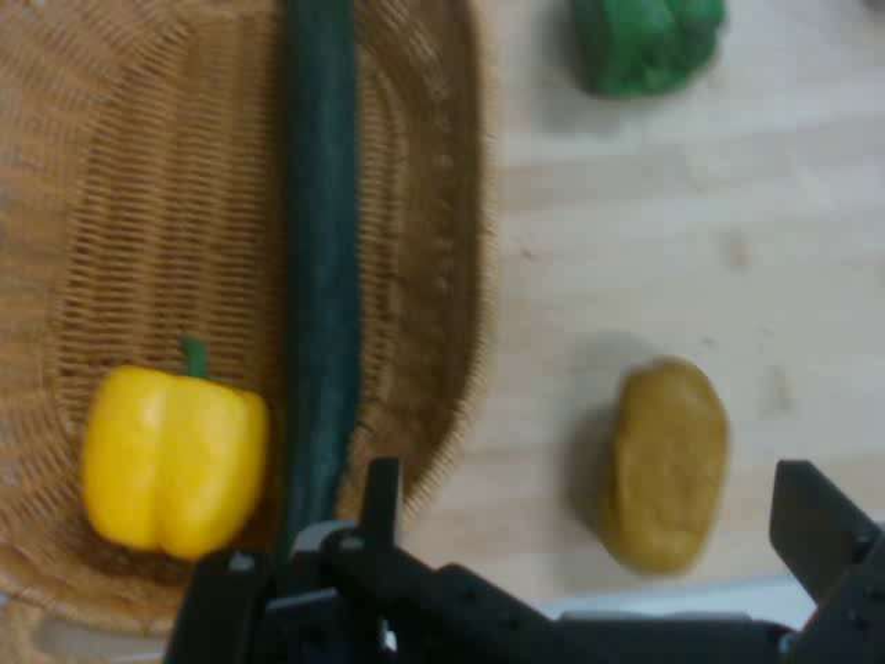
Prompt: Not the length, the width: how wide is the brownish potato @ (665, 464)?
A. 3.2 cm
B. 12.2 cm
C. 5.0 cm
D. 7.8 cm
Response: C

Prompt: For my lab report, what is the width of the yellow pepper @ (173, 459)?
A. 7.4 cm
B. 4.0 cm
Response: A

Prompt: Next: overall length of the brownish potato @ (665, 464).
A. 17.9 cm
B. 9.2 cm
Response: B

Prompt: Okay, the wooden cutting board @ (664, 249) versus the yellow pepper @ (173, 459): which one's closer to the camera?
A. the wooden cutting board
B. the yellow pepper
Response: B

Prompt: what is distance of the cucumber @ (321, 249) to the camera
A. 20.7 cm
B. 37.8 cm
Response: B

